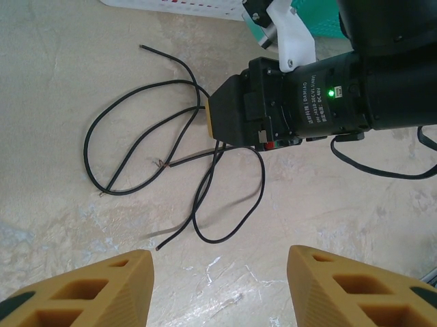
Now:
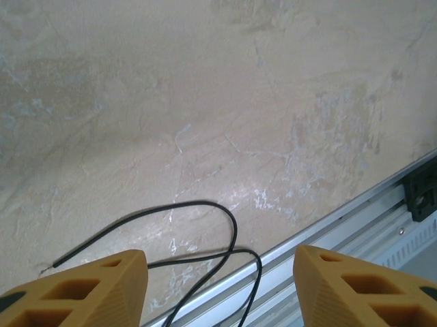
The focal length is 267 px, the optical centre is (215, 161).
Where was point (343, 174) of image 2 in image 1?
hidden
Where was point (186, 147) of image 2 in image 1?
[213, 277]
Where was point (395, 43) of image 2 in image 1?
[376, 186]
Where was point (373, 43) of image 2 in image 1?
[359, 186]
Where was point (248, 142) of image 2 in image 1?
[264, 272]
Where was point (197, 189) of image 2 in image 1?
[220, 316]
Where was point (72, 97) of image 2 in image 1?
[133, 235]
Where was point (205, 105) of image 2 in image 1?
[230, 241]
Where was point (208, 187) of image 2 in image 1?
[229, 314]
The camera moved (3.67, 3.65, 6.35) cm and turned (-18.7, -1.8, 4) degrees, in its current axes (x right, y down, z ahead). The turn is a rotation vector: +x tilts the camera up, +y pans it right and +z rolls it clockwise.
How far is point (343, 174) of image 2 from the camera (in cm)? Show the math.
In image 1: hidden, so can't triangulate
Depth by eye ≈ 30.9 cm
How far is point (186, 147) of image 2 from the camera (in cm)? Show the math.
In image 1: (213, 277)
Lens distortion: small
Corrected for the turn = (213, 277) rotated by (18.7, 1.8, -4) degrees = (226, 183)
Shift in x = 226 - 186 = 40 px
Pixels from centre = 226 - 215 = 11 px
Depth = (focal length · move right - pixels from centre · move ahead) / shift = (267 · 3.67 - 11 · 6.35) / 40 = (979.89 - 69.85) / 40 = 910.04 / 40 = 22.8 cm
